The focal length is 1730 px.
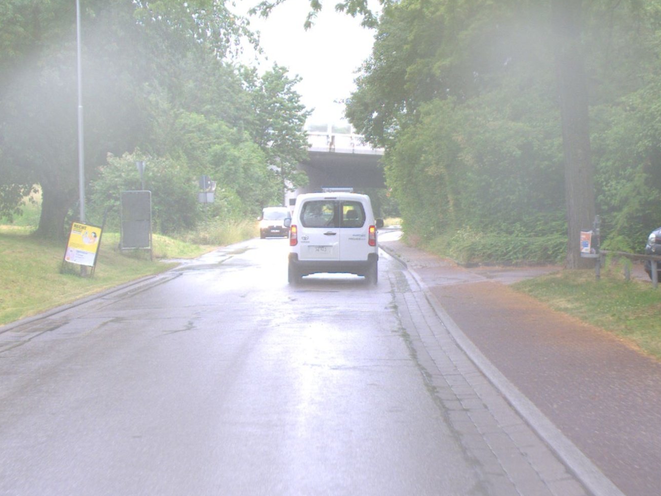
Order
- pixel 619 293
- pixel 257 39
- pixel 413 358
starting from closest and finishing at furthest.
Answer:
pixel 413 358
pixel 619 293
pixel 257 39

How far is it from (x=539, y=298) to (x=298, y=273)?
950cm

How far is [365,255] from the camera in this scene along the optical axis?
3333 centimetres

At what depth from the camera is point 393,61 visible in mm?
56235

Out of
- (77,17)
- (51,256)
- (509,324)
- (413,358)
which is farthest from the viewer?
(77,17)

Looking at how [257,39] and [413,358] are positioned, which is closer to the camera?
[413,358]

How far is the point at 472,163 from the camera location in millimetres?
44086

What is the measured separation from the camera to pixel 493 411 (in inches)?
499

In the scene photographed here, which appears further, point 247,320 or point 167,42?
point 167,42

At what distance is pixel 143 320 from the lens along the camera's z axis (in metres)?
22.1

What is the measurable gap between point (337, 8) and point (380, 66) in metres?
21.7

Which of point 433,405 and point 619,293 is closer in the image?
point 433,405

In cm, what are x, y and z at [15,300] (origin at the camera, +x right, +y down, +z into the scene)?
(-474, 79, 2620)

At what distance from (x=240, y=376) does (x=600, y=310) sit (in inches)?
312

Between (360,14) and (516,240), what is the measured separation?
30.1 feet

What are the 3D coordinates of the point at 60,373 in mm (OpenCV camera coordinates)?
(-2421, 1118, 15591)

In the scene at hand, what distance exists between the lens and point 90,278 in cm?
3400

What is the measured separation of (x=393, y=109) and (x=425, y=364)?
45209mm

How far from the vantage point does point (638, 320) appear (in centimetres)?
1921

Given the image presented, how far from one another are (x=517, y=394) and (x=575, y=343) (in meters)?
4.38

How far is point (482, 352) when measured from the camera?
17.0 meters

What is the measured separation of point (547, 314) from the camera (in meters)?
22.0

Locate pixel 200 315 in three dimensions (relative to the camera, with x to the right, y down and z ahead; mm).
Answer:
(-1698, 876, 22696)
